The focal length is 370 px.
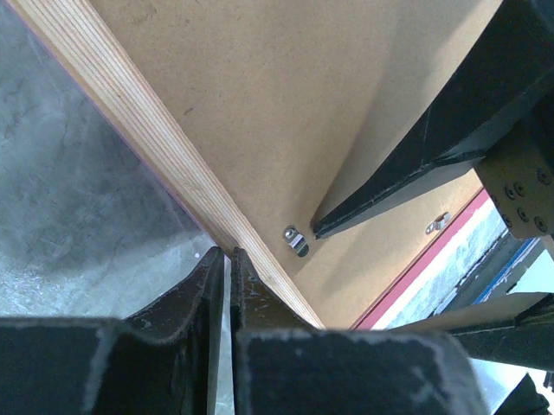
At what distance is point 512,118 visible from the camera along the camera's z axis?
12.0 centimetres

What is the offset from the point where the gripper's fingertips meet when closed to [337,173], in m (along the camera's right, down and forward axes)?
(0.048, -0.035, 0.033)

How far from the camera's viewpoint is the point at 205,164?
12.4 centimetres

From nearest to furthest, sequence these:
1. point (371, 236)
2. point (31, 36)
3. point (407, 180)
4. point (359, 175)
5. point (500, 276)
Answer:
point (31, 36) → point (407, 180) → point (359, 175) → point (371, 236) → point (500, 276)

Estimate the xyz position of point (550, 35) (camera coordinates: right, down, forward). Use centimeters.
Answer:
(6.4, -4.0, 9.3)

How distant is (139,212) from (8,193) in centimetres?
4.4

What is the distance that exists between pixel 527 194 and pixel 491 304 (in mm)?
45

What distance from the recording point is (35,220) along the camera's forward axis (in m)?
0.12

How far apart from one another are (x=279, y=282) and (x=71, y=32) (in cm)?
12.6

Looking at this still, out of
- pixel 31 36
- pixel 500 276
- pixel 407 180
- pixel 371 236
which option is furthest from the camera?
pixel 500 276

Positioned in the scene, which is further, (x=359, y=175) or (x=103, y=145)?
(x=359, y=175)

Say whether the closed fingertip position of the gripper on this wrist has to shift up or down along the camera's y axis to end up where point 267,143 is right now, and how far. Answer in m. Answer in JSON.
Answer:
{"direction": "up", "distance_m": 0.044}

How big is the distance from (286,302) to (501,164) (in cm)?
10.9

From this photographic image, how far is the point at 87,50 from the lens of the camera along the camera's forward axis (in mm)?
94

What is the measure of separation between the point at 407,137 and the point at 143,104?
0.304ft

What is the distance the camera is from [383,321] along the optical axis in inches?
10.03

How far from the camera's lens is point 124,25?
102 mm

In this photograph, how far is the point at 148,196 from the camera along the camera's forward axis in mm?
138

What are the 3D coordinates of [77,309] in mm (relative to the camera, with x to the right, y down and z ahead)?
(-77, 40, 138)

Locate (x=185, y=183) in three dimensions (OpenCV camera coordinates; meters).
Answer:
(-0.031, -0.008, 0.123)

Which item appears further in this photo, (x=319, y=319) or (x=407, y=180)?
(x=319, y=319)

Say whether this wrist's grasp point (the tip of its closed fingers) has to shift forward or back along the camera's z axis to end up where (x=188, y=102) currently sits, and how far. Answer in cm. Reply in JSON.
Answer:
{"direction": "back", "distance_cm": 2.6}

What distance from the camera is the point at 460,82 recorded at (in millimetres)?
121

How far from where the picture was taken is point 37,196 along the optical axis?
114mm

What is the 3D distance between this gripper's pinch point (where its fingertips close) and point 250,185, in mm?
29

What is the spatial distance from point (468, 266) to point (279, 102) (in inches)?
11.73

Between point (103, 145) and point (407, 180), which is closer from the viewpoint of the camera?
point (103, 145)
